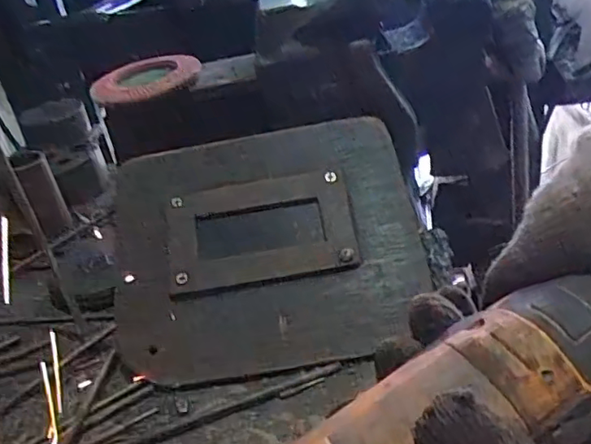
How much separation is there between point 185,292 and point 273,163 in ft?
0.38

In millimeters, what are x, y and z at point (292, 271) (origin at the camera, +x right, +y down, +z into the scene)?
(-2, 34, 407)

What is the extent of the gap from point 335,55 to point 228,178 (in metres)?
0.13

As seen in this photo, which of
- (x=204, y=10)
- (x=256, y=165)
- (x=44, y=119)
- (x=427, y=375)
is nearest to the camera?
(x=427, y=375)

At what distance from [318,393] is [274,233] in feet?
0.38

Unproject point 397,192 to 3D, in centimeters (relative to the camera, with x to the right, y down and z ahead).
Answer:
(7.5, -2.2, 43.2)

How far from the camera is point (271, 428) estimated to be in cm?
35.1

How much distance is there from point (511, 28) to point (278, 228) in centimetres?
25.5

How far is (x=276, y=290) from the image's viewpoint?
404mm

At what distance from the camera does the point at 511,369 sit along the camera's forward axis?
7.98 inches

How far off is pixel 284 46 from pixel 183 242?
173 millimetres

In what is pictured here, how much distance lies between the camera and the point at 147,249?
0.43 meters

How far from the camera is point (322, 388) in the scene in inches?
14.55

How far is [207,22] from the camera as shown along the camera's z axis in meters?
1.12

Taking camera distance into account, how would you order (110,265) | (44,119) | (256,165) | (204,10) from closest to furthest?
(256,165)
(110,265)
(44,119)
(204,10)

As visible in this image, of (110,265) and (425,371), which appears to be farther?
(110,265)

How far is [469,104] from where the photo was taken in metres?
0.50

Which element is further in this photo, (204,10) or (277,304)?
(204,10)

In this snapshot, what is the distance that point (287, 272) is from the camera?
0.41 metres

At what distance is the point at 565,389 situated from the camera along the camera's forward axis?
200 millimetres

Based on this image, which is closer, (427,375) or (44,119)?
(427,375)

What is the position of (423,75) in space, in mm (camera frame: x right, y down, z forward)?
(106, -121, 482)

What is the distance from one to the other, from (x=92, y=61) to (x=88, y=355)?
35.96 inches
